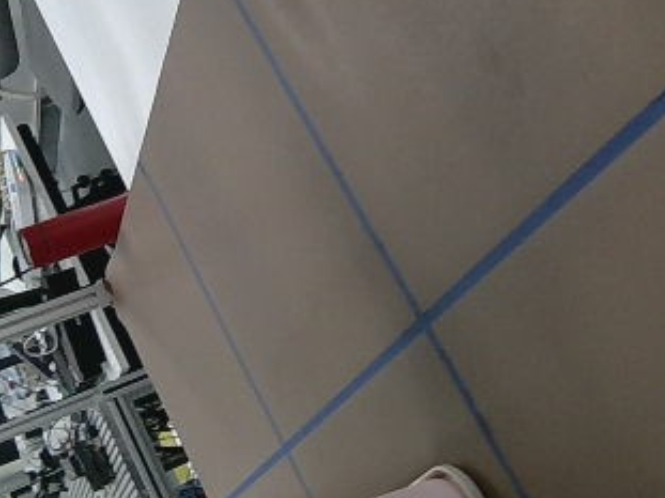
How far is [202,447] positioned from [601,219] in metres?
0.946

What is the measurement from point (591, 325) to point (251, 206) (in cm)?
44.1

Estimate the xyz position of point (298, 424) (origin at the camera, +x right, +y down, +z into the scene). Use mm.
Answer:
(-37, 188, 1061)

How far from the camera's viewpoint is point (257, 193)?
37.38 inches

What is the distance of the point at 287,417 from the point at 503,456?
0.383 metres

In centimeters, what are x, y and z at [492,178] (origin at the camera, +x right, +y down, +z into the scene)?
(10.0, -4.4, 64.4)

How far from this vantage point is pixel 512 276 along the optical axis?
0.661m

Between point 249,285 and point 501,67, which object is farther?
point 249,285

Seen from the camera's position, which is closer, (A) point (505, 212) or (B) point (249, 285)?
(A) point (505, 212)

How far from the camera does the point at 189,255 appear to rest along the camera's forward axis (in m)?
1.177

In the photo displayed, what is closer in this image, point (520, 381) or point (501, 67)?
point (501, 67)

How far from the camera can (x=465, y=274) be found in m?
0.705

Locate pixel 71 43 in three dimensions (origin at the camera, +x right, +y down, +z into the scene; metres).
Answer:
(-0.436, -0.345, 1.626)

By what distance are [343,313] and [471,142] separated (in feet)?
0.911

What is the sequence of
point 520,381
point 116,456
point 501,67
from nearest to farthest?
point 501,67, point 520,381, point 116,456

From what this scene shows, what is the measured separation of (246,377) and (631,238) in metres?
0.662

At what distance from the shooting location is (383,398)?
2.858 ft

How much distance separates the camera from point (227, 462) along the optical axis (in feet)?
4.358

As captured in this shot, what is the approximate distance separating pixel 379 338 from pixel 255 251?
0.211m

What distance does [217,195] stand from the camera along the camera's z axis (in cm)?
104.1

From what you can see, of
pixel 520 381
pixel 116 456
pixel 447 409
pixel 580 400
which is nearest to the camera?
pixel 580 400

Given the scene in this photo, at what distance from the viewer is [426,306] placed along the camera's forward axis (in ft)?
2.504

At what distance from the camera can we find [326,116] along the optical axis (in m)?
0.795
